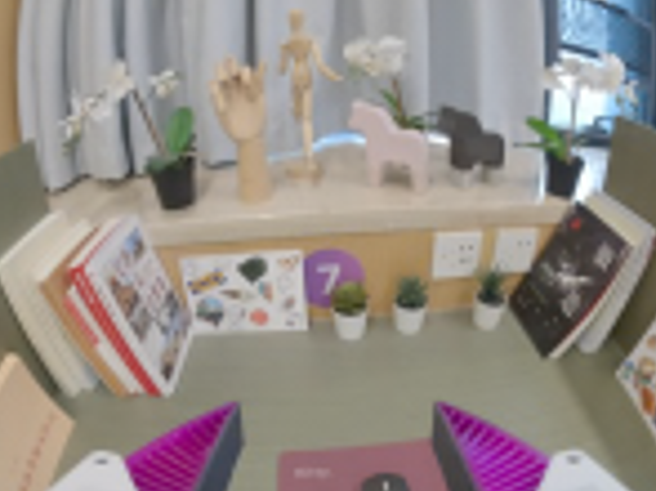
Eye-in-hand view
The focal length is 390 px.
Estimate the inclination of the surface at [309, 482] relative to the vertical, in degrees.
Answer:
90 deg.
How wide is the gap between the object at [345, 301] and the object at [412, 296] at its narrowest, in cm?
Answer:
6 cm.
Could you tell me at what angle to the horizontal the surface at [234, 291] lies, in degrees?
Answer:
80 deg.
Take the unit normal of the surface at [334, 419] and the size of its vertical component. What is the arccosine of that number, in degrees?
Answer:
0 deg.
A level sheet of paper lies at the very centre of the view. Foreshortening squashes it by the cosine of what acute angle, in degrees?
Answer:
62 deg.
